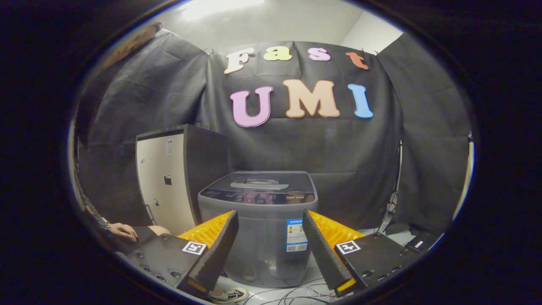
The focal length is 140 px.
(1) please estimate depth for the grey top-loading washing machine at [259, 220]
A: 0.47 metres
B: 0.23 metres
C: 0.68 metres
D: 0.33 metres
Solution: D: 0.33 metres
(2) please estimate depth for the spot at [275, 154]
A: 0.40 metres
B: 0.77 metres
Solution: B: 0.77 metres
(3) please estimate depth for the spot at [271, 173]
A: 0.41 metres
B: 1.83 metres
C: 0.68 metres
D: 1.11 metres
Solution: C: 0.68 metres
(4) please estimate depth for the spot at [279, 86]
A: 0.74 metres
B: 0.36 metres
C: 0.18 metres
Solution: A: 0.74 metres
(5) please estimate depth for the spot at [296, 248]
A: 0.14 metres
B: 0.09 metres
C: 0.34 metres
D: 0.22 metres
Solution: C: 0.34 metres
